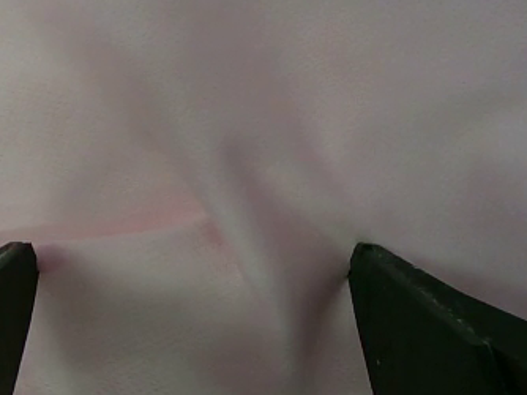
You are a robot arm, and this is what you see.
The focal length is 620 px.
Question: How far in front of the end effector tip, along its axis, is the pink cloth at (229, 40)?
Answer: 3.9 centimeters

